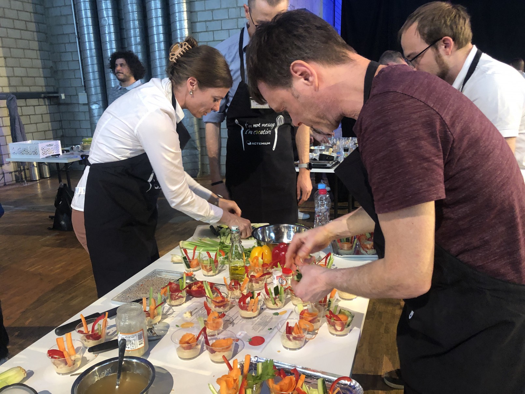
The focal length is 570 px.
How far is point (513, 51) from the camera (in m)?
5.794
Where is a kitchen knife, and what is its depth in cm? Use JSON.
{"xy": [91, 316], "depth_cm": 148.7}
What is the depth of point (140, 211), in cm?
199.0
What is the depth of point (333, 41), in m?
1.169
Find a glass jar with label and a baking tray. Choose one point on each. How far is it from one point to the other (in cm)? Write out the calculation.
Glass jar with label: at (132, 328), depth ≈ 134.8 cm
Baking tray: at (145, 285), depth ≈ 171.5 cm
Offset in the image plane ≈ 6.3 cm
Depth offset = 171.5 − 134.8 = 36.7 cm
Total distance = √(offset in the image plane² + depth offset²) = √(6.3² + 36.7²) = 37.2 cm
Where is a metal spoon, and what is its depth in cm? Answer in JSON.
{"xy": [120, 359], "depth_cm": 125.7}
